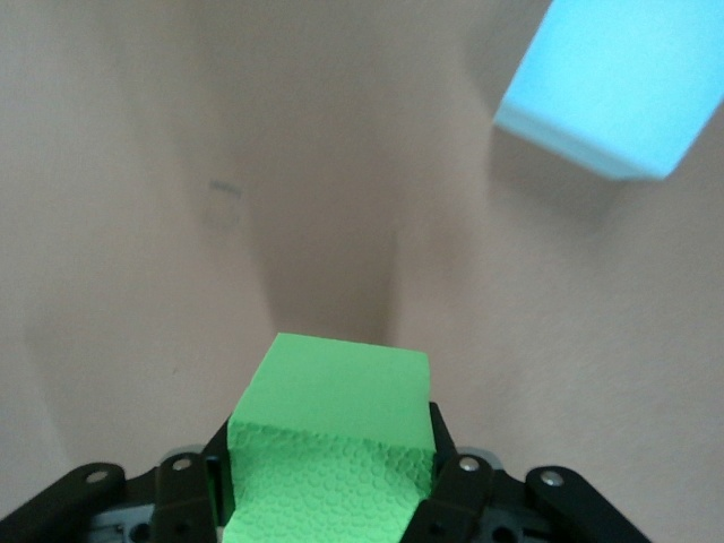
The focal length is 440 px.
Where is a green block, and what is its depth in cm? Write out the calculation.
Location: (333, 444)
Endpoints: (229, 437), (434, 445)
Span in the image = √((434 − 229)² + (445 − 437)²) = 205 px
Physical span ≈ 5.7 cm
Distance from the camera = focal length × physical span / span in the image = 440 × 5.7 / 205 = 12.2 cm
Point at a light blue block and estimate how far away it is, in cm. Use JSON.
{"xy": [617, 87], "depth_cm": 14.1}
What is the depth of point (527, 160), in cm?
20.6
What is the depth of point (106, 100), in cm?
24.7
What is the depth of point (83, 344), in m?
0.29
